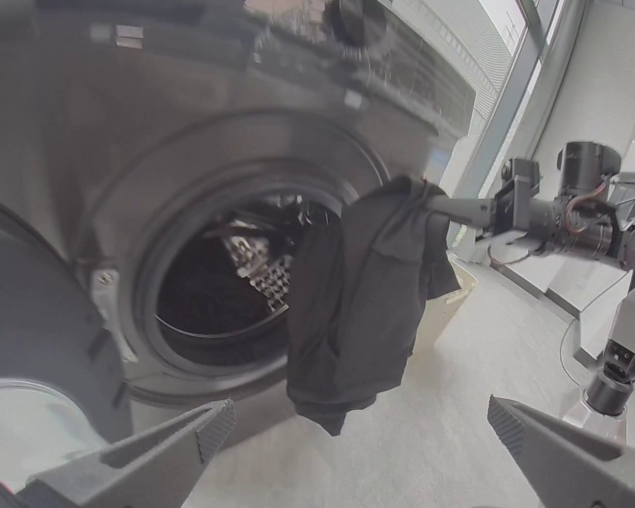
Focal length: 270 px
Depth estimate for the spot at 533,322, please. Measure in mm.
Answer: ~1522 millimetres
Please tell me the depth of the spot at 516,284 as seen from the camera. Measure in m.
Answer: ~2.034 metres
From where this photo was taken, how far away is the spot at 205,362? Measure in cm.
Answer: ~36.6 centimetres
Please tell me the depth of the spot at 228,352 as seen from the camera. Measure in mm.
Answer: ~430 millimetres
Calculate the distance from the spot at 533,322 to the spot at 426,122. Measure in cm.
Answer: ~195.9 centimetres
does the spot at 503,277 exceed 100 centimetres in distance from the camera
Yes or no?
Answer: yes
